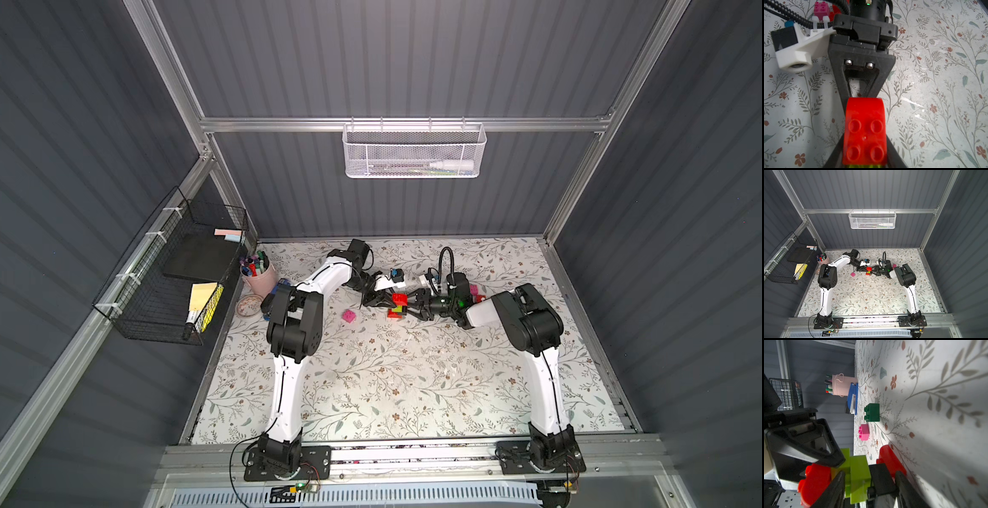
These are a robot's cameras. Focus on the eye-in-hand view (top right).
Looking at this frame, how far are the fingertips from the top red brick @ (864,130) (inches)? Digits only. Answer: 1.2
